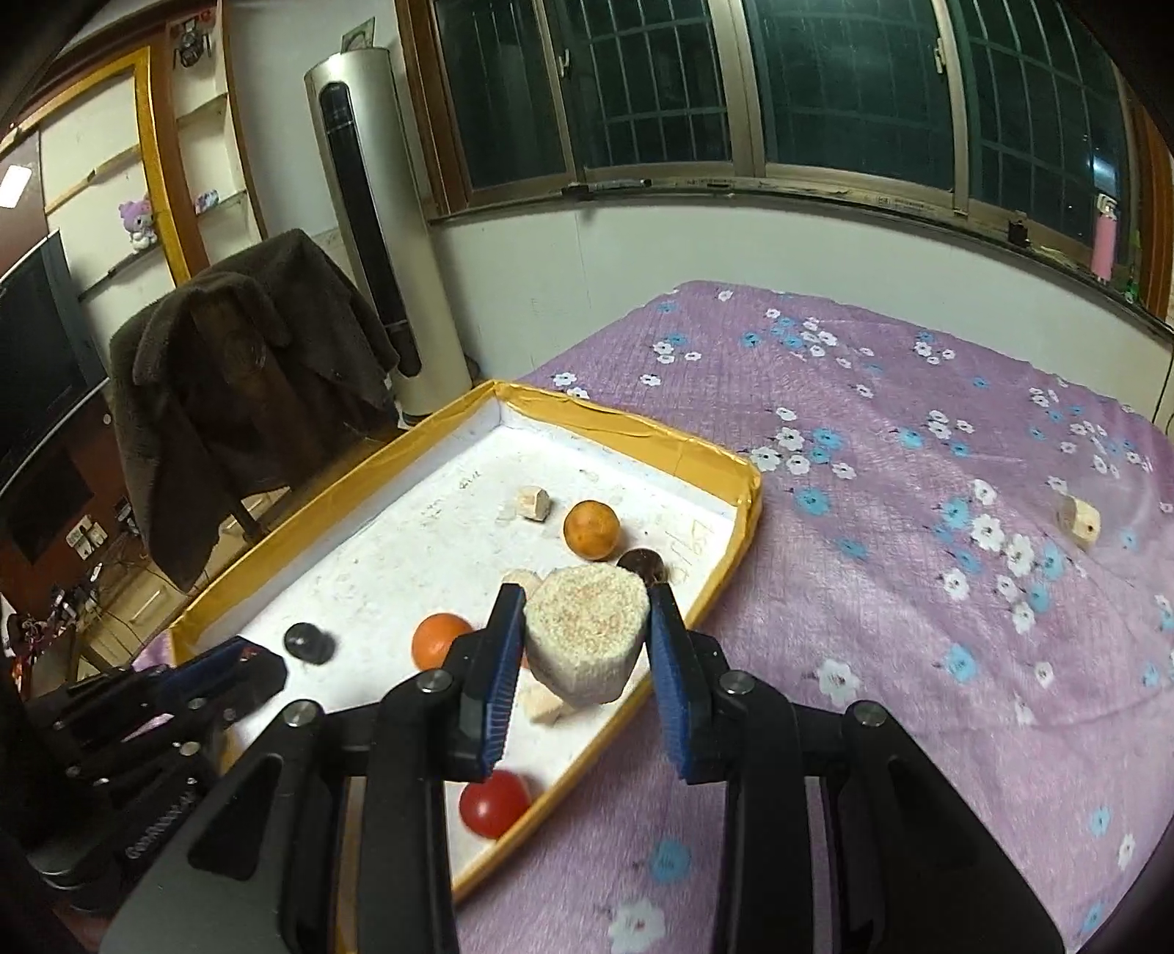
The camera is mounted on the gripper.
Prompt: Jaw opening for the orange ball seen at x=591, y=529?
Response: It's about 3 centimeters across.

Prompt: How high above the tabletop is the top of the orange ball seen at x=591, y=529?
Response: Its top is 3 centimeters up.

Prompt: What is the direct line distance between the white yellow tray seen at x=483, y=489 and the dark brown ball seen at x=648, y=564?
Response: Looks like 14 centimeters.

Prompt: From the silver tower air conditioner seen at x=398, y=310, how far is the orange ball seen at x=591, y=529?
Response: I get 165 centimeters.

